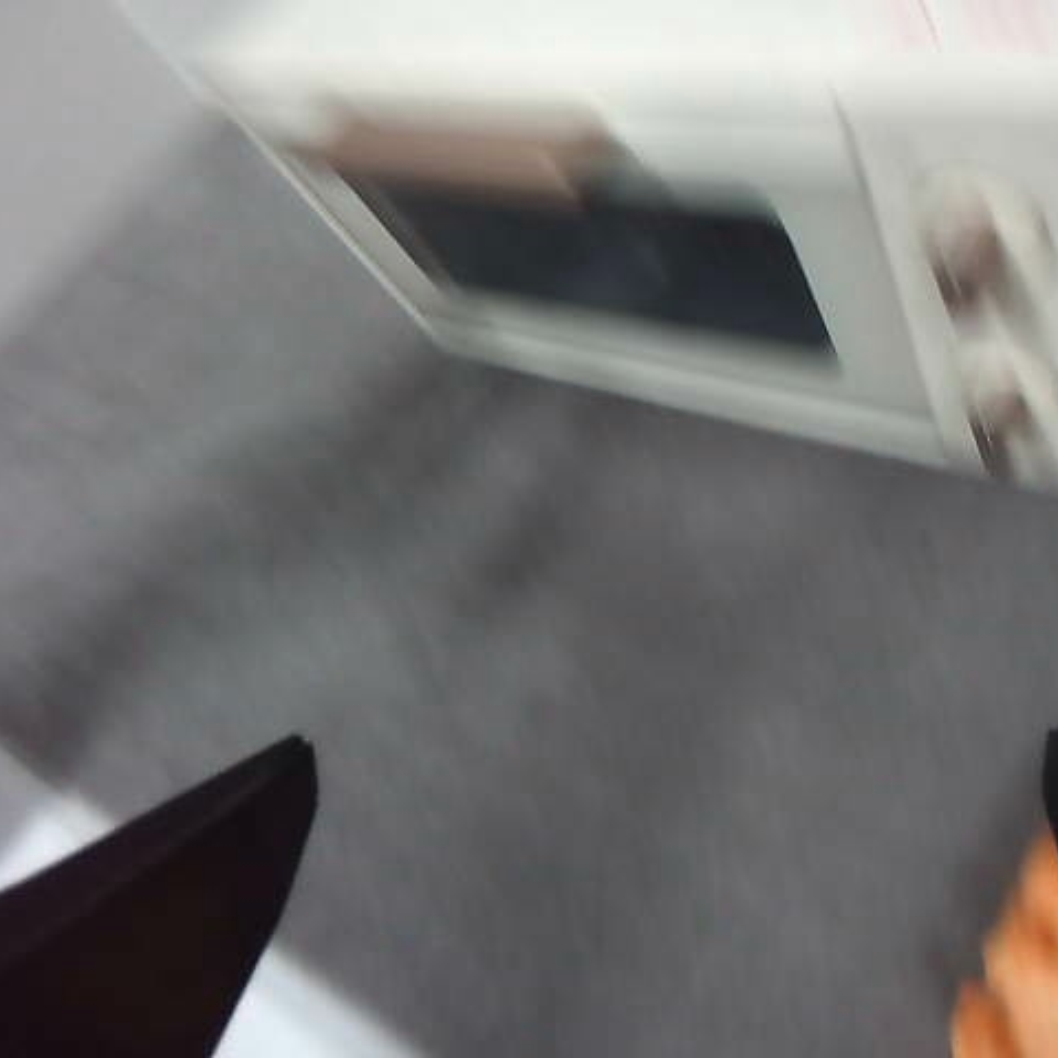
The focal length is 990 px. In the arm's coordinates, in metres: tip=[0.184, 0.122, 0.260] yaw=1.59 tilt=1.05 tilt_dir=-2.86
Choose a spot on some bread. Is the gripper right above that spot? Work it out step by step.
Bread: at (1030, 975)
Going straight down, the gripper lands at: (991, 1041)
Offset right in the picture ≈ 0.014 m
Offset up in the picture ≈ 0.015 m
Picture right, in the arm's axes = (cos(yaw), sin(yaw)) = (cos(1.59), sin(1.59)) = (-0.019, 1.000)
Picture up, in the arm's axes = (-sin(yaw), cos(yaw)) = (-1.000, -0.019)
Move = offset right × picture right + offset up × picture up = 0.014 × (-0.019, 1.000) + 0.015 × (-1.000, -0.019) = (-0.015, 0.014) m
New position = tip + move = (0.184, 0.122) + (-0.015, 0.014) = (0.169, 0.136) m
Length of the move = √((-0.015)² + 0.014²) = 0.021 m
Lined up (within 0.02 m)? 0.021 ≥ 0.02, so no
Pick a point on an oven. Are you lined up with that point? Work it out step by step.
Oven: at (708, 199)
Going straight down, the gripper lands at: (991, 1041)
Offset right in the picture ≈ -0.024 m
Offset up in the picture ≈ 0.219 m
Picture right, in the arm's axes = (cos(yaw), sin(yaw)) = (cos(1.59), sin(1.59)) = (-0.019, 1.000)
Picture up, in the arm's axes = (-sin(yaw), cos(yaw)) = (-1.000, -0.019)
Move = offset right × picture right + offset up × picture up = -0.024 × (-0.019, 1.000) + 0.219 × (-1.000, -0.019) = (-0.219, -0.028) m
New position = tip + move = (0.184, 0.122) + (-0.219, -0.028) = (-0.035, 0.094) m
Length of the move = √((-0.219)² + (-0.028)²) = 0.221 m
Lined up (within 0.02 m)? 0.221 ≥ 0.02, so no
